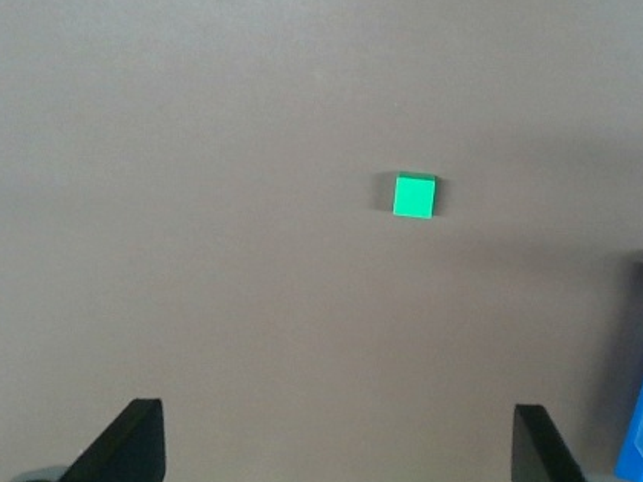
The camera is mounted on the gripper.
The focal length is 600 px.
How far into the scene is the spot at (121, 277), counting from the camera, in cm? ~64.3 cm.
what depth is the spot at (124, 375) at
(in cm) ~67.9 cm.
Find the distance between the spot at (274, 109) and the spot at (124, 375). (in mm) ~341 mm.
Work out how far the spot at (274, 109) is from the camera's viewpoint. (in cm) ~56.5 cm.
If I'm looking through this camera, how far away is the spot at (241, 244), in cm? ~61.0 cm.
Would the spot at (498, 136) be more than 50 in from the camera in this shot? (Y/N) N.
